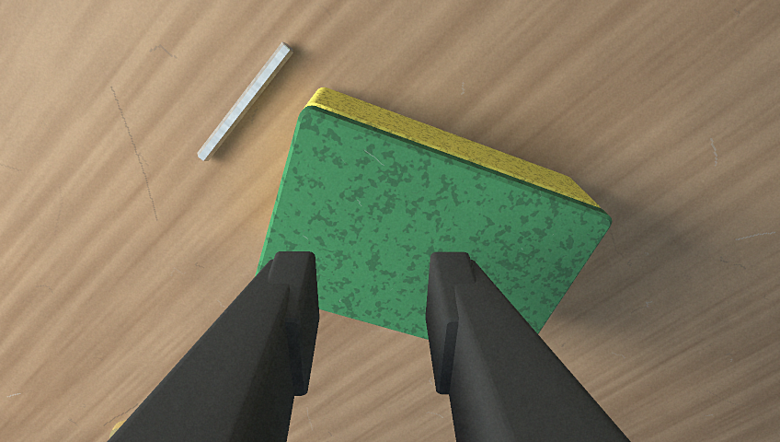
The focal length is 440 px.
Operator: fingertips to the driver bit @ [246, 100], full move in tool frame pls
(A) 1 inch to the left, 1 inch up, 2 inches forward
(B) 1 inch to the left, 1 inch down, 2 inches forward
(C) 1 inch to the right, 1 inch up, 2 inches forward
(D) 1 inch to the right, 1 inch down, 2 inches forward
Robot: A
Operator: Which vertical way does the arm shift, in its camera's picture, to aim straight at pixel [395, 77]?
(A) up
(B) down
Robot: A
Operator: to reach the sponge @ [418, 205] the gripper should move how much each direction in its frame
A rough figure will do.
Robot: 0 inches to the right, 0 inches up, 1 inch forward
